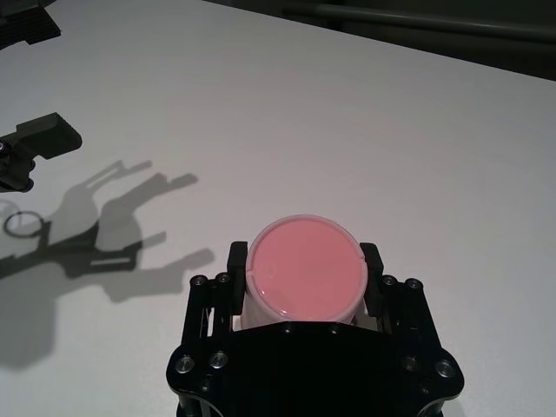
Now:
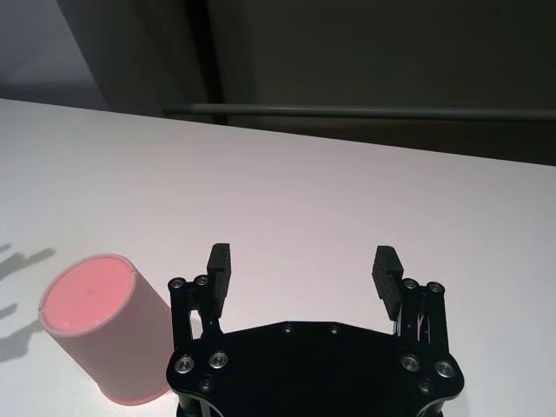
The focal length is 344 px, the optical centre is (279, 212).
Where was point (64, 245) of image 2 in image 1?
[206, 173]
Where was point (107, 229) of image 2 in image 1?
[251, 162]
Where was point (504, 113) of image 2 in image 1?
out of view
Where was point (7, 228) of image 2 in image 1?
[145, 143]
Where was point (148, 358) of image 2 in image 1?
hidden
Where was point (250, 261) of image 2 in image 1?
[428, 233]
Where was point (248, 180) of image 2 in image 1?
[418, 123]
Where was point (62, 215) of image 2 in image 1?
[201, 136]
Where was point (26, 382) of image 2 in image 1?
hidden
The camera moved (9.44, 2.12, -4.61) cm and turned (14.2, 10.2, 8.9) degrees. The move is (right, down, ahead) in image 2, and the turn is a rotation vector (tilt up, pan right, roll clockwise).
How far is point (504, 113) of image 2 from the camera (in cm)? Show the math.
Same point in image 1: out of view, so can't triangulate
Estimated depth ≈ 63.8 cm
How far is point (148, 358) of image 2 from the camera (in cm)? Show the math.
Same point in image 1: hidden, so can't triangulate
Estimated depth ≈ 20.3 cm
